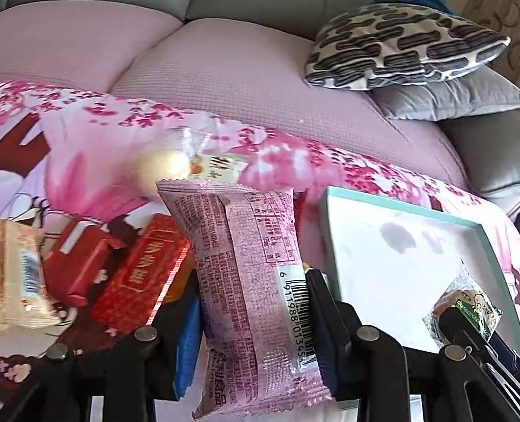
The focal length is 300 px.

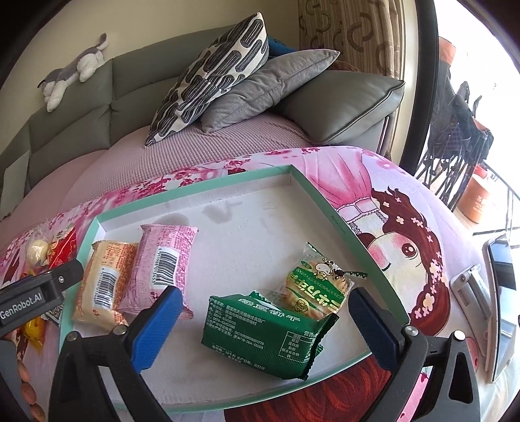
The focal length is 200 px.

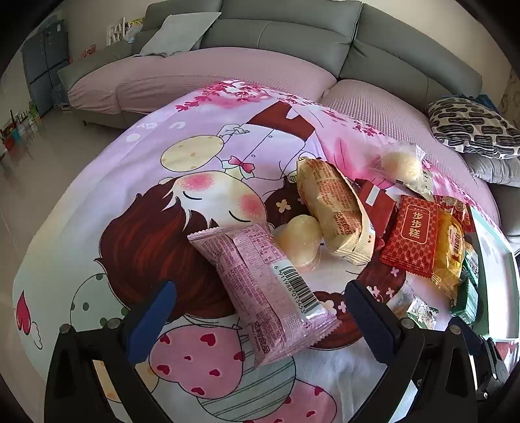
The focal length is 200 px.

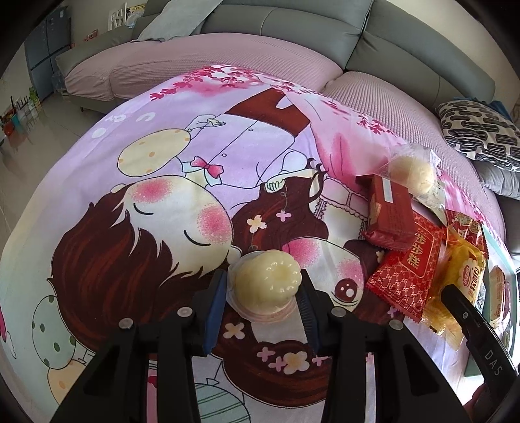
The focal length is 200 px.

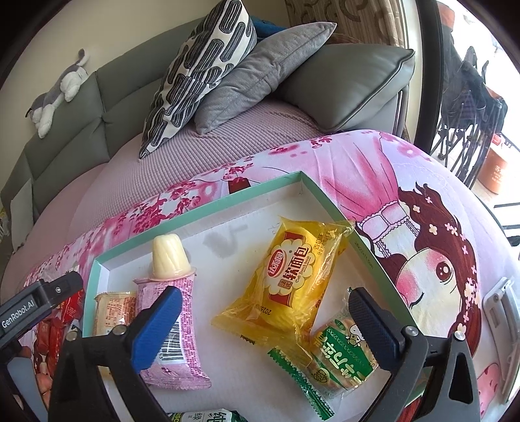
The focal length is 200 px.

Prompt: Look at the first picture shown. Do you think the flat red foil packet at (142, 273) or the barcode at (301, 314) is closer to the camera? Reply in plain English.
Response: I'd say the barcode.

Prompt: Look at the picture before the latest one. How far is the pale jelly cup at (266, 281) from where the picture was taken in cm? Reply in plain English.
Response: Approximately 8.8 cm.

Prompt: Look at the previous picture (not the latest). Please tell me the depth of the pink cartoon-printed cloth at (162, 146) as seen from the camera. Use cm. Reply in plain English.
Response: Its depth is about 15.2 cm.

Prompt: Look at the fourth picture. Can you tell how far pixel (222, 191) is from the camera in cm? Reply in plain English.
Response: Roughly 14.6 cm from the viewpoint.

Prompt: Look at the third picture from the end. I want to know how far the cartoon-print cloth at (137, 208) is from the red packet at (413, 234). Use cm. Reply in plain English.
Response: The distance is about 27.5 cm.

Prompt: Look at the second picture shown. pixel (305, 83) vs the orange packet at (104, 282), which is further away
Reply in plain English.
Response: My answer is pixel (305, 83).

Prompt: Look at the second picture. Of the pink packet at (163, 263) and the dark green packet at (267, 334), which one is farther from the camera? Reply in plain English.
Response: The pink packet.

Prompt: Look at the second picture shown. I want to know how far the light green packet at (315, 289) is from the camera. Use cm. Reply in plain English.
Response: Maybe 13.8 cm.

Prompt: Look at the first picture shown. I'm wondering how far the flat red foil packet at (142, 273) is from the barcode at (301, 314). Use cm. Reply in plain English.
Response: 15.8 cm or so.

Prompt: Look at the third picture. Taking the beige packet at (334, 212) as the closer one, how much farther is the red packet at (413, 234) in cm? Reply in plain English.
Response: Close to 3.5 cm.

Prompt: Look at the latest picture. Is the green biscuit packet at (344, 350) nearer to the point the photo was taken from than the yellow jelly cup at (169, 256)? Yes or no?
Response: Yes

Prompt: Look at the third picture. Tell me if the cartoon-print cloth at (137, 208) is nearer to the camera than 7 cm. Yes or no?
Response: No

